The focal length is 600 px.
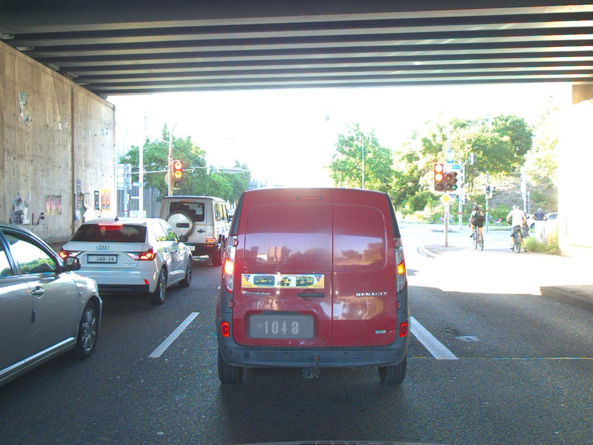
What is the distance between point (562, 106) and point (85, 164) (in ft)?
49.7

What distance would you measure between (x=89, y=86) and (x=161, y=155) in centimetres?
5799

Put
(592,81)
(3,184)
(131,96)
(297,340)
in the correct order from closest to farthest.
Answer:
(297,340)
(3,184)
(592,81)
(131,96)

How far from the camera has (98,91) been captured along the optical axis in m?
20.0

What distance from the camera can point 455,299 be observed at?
11032mm

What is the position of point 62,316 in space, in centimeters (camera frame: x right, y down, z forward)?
(-213, 81, 552)

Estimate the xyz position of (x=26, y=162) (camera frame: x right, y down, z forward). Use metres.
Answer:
(-6.11, -1.29, 13.74)

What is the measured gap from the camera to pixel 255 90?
1916 centimetres

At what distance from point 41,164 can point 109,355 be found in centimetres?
922

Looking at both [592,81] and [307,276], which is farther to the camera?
[592,81]

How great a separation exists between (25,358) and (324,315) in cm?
248

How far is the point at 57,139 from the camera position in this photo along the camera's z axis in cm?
1545

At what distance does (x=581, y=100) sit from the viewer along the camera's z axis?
18711 mm

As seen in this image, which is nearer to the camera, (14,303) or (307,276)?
(14,303)

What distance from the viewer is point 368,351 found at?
504 cm

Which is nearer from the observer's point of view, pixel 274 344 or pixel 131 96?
pixel 274 344

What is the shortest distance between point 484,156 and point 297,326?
223 feet

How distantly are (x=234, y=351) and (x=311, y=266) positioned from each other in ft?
3.07

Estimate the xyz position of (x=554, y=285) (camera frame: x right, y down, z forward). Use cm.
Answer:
(529, 123, 1213)

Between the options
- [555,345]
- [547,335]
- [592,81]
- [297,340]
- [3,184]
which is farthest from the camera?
[592,81]

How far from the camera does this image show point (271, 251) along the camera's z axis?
5.10m

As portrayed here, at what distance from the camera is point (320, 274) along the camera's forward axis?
509 centimetres

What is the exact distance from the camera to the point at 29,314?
16.1 feet
